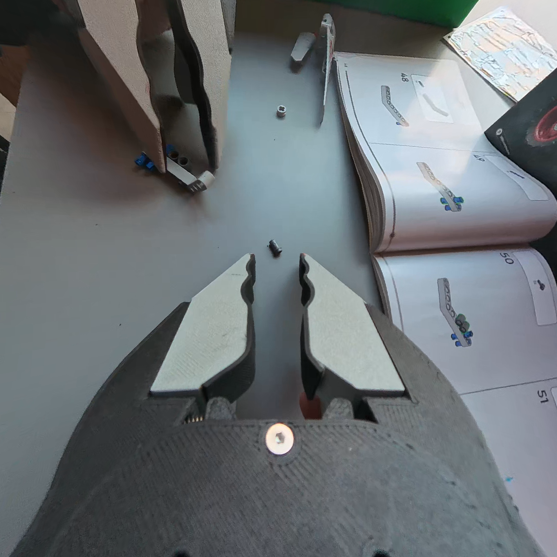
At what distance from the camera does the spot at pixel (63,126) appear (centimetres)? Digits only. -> 16.4
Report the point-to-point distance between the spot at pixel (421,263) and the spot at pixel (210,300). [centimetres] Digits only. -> 14.3
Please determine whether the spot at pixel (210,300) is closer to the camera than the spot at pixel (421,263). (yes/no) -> Yes
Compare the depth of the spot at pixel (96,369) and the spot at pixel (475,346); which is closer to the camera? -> spot at pixel (96,369)
